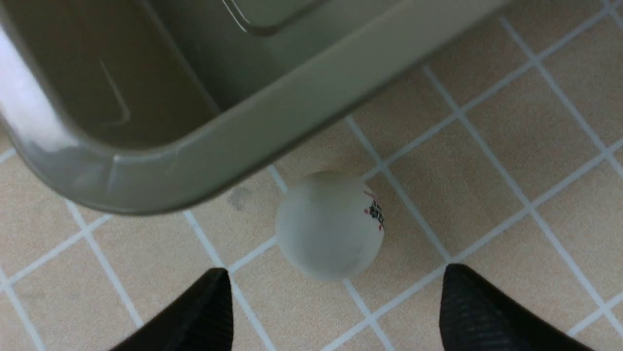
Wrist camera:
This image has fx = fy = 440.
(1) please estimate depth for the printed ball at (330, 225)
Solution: approximately 14.6cm
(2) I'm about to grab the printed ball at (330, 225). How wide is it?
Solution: approximately 3.8cm
